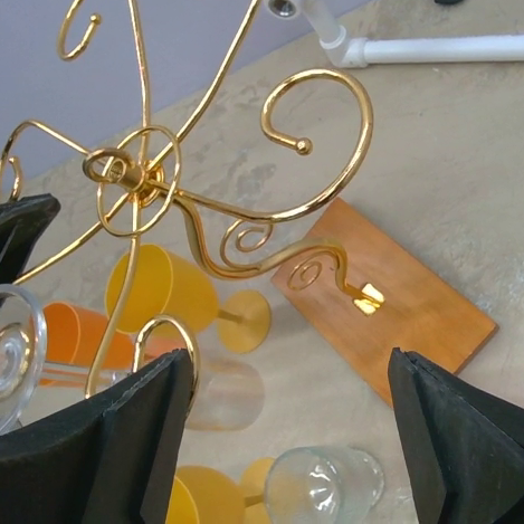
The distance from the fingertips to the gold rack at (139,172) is 124 mm.
